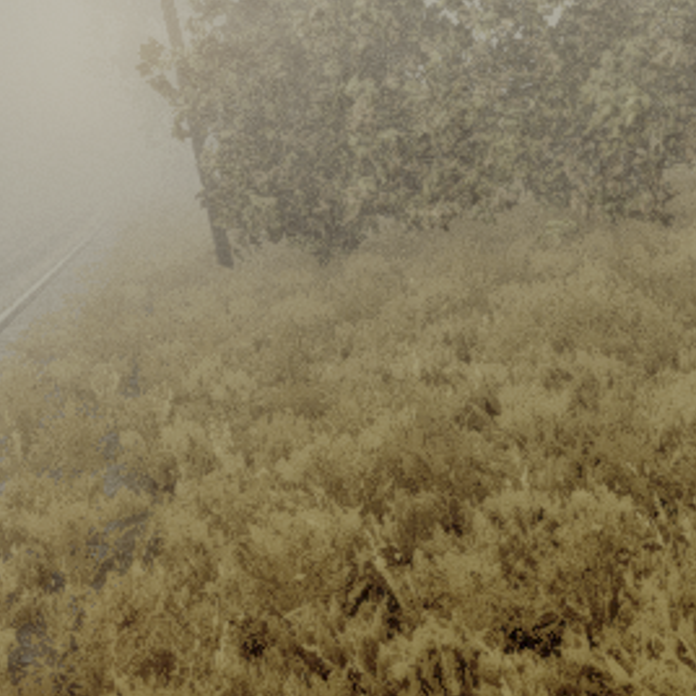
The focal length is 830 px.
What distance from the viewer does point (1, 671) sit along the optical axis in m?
5.07

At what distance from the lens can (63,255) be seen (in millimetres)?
28422

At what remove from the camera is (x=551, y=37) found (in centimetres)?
1020

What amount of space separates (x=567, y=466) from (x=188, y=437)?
372 centimetres

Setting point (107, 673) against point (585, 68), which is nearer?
point (107, 673)

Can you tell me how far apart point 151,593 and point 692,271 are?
241 inches

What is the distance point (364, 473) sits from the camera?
5951 millimetres

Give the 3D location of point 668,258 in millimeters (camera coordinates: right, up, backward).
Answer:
(3156, 903, -7942)

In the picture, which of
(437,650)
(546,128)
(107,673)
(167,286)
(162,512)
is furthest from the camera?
(167,286)

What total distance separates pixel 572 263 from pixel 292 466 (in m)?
4.59

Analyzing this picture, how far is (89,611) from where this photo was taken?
4747 millimetres

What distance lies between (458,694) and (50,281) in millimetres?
21234

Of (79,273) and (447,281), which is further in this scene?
(79,273)

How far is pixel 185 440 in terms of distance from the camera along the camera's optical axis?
7061mm

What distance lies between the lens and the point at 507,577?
4869 mm

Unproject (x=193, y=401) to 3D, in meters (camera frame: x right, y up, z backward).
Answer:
(-1.58, -0.48, -8.95)

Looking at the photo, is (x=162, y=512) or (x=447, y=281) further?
(x=447, y=281)

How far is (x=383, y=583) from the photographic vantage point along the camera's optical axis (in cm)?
539

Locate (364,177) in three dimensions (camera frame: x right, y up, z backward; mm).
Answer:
(257, 2529, -11908)

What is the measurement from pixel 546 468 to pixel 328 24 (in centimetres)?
744

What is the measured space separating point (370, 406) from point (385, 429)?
70 cm

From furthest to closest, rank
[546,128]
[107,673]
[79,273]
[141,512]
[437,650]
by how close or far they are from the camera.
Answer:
[79,273], [546,128], [141,512], [107,673], [437,650]

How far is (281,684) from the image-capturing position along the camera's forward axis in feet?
14.4
